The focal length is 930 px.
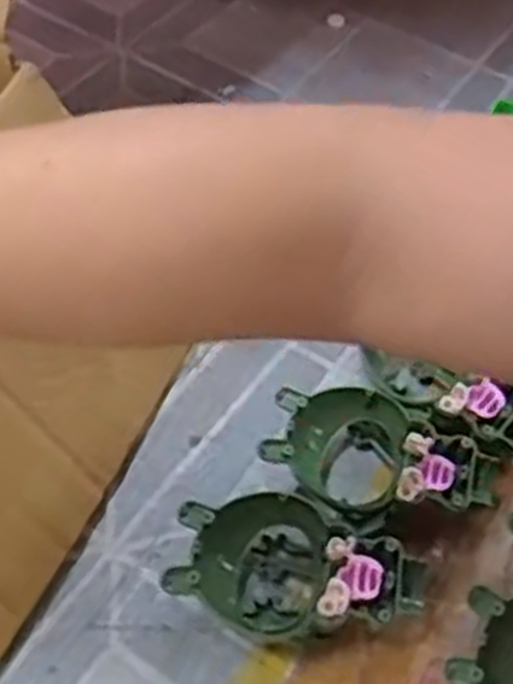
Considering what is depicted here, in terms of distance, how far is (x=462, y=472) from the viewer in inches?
16.20

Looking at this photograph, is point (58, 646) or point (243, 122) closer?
point (243, 122)

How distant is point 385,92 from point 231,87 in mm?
104

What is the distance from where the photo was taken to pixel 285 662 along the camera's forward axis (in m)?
0.395

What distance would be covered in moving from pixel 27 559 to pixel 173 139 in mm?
226

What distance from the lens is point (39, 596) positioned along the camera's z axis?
1.333 ft

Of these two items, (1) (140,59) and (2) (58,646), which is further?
(1) (140,59)

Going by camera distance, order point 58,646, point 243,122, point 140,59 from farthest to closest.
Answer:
point 140,59, point 58,646, point 243,122

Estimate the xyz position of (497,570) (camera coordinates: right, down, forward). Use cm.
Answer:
(10.7, 10.0, 41.2)

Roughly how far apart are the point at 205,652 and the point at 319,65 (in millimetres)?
395

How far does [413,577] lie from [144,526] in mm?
123

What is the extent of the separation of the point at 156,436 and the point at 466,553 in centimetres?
15.6

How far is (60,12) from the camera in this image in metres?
0.662

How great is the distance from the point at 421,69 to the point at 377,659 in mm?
394

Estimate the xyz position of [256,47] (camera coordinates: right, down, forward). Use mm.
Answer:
(0, -203, 630)

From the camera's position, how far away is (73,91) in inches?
24.30

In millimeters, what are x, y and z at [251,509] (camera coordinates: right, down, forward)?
(-1, 71, 405)

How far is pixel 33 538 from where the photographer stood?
404 millimetres

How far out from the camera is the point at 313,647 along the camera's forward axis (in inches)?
15.72

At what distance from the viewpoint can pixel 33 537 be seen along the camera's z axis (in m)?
0.405

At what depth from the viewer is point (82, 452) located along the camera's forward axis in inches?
16.83

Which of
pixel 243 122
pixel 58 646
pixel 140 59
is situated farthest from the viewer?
pixel 140 59
